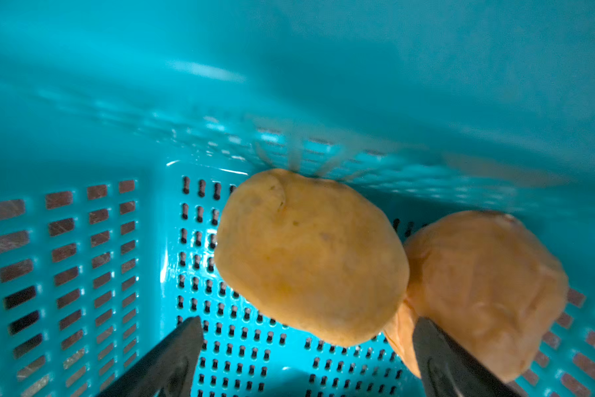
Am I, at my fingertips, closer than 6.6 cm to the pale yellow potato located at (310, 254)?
yes
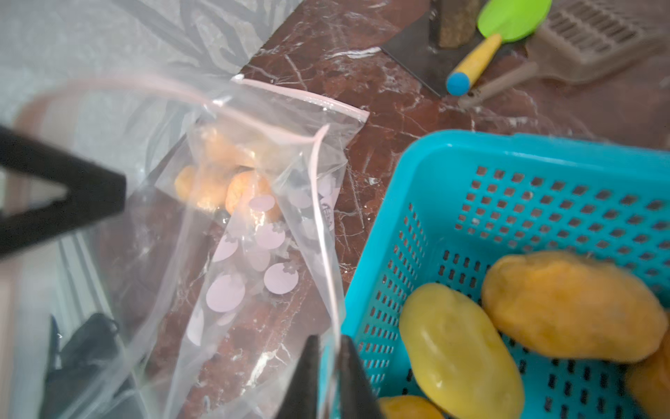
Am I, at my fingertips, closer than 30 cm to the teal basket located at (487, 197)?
yes
